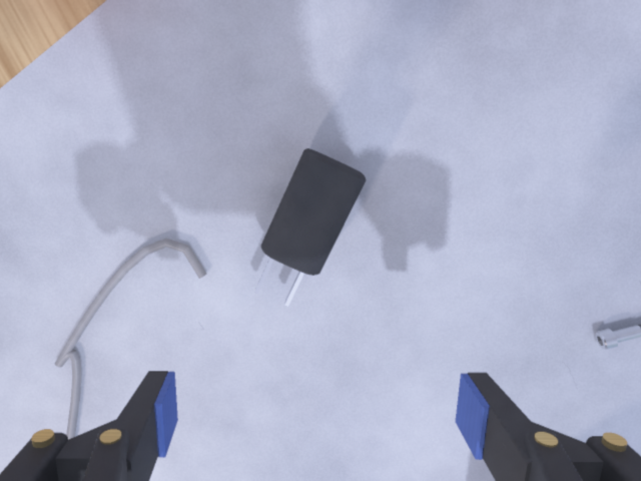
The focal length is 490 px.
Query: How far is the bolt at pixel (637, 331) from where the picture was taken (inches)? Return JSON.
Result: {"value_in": 7.9}
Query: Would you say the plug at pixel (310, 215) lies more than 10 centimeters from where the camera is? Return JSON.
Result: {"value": true}
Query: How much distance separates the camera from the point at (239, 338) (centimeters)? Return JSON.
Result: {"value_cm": 20.8}
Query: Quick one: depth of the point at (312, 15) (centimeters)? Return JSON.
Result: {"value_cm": 17.7}
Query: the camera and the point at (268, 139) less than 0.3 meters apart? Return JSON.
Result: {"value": true}
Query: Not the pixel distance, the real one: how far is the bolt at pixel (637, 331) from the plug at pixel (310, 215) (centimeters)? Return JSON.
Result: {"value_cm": 13.8}
